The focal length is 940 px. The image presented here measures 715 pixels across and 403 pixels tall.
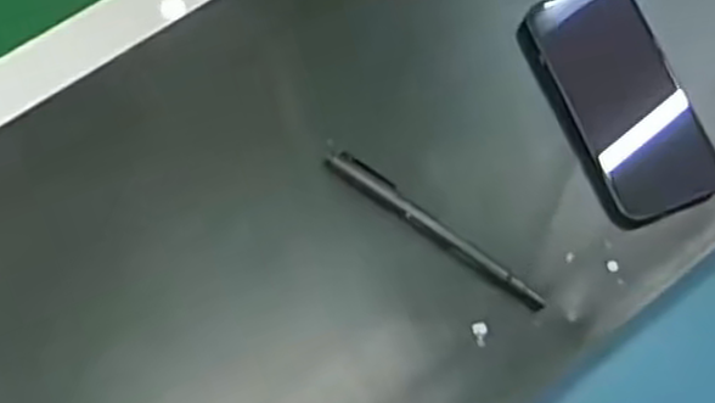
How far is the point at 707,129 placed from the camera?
567 mm

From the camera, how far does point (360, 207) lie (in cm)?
54.5

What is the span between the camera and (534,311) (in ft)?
1.75

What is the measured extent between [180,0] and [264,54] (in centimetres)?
6.8

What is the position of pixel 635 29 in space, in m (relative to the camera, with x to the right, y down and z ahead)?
(0.172, -0.106, 0.576)

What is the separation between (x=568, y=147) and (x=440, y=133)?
7.8cm

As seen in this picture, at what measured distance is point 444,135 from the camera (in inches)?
22.57

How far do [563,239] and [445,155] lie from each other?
0.09 m

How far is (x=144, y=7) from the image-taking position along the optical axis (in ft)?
1.89

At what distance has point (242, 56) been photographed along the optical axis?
22.01 inches

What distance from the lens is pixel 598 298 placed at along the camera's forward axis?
21.60 inches

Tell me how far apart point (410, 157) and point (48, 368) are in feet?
0.89

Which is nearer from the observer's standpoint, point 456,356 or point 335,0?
point 456,356

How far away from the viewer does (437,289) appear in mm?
537

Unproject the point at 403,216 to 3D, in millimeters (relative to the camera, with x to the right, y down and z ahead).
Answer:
(26, 8, 541)

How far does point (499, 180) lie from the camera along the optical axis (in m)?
0.56

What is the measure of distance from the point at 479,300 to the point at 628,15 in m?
0.20

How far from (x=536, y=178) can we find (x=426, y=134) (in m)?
0.07

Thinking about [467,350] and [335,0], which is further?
[335,0]

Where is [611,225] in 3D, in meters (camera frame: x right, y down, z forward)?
(0.150, 0.014, 0.555)
